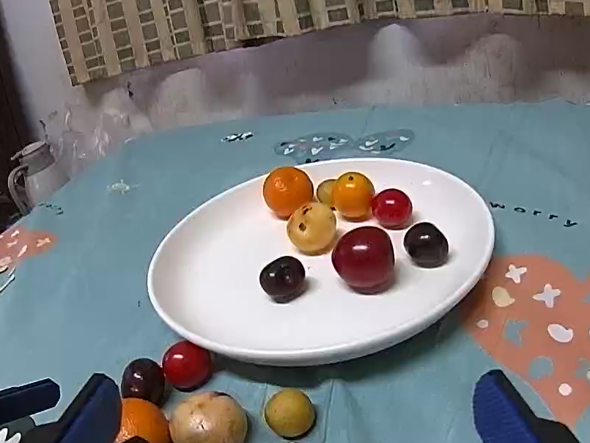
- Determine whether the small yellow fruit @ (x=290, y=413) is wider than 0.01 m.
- Yes
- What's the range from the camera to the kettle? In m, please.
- 0.977 m
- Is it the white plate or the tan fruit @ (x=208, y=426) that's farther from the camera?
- The white plate
